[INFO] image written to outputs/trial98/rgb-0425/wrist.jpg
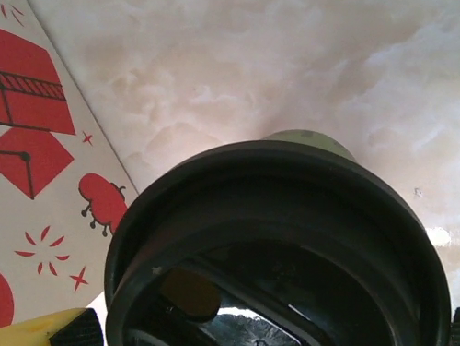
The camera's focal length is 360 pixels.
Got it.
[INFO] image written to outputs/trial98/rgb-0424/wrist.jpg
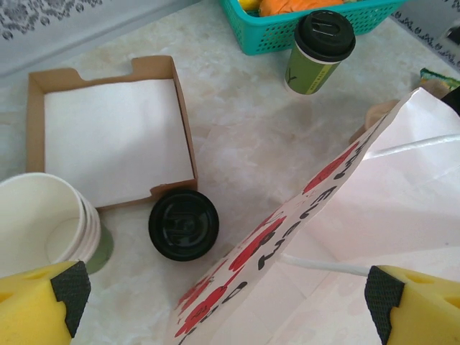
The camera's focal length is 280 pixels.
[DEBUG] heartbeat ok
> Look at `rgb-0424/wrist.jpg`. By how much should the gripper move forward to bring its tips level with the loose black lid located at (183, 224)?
23.4 cm
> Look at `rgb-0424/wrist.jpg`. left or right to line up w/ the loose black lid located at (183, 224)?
Left
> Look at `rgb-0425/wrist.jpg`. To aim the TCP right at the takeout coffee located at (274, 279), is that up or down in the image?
Up
